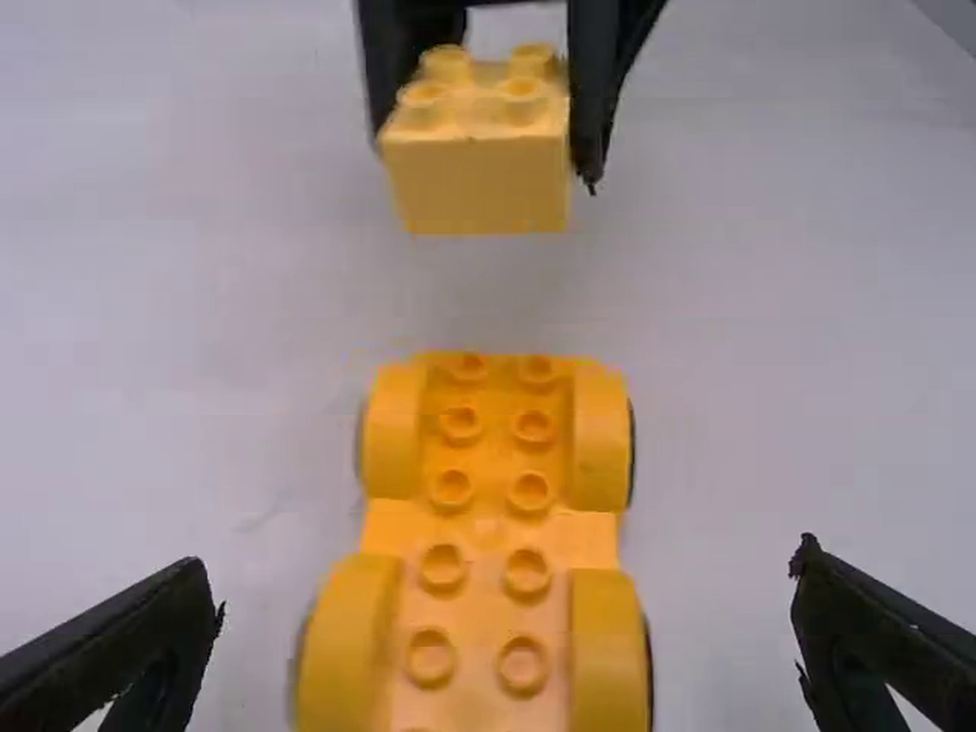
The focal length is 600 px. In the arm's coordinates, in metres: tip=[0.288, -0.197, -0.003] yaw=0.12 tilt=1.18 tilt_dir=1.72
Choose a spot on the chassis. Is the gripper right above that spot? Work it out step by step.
Chassis: pixel (490, 534)
Going straight down, the gripper lands at: (510, 619)
Offset right in the image ≈ -0.004 m
Offset up in the image ≈ 0.016 m
Image right, in the arm's axes = (cos(yaw), sin(yaw)) = (cos(0.12), sin(0.12)) = (0.993, 0.120)
Image up, in the arm's axes = (-sin(yaw), cos(yaw)) = (-0.120, 0.993)
Move = offset right * image right + offset up * image up = -0.004 * (0.993, 0.120) + 0.016 * (-0.120, 0.993) = (-0.006, 0.015) m
Goal = tip + move = (0.288, -0.197) + (-0.006, 0.015) = (0.282, -0.182) m
Length of the move = sqrt((-0.006)^2 + 0.015^2) = 0.016 m
Lined up (within 0.02 m)? 0.016 < 0.02, so yes
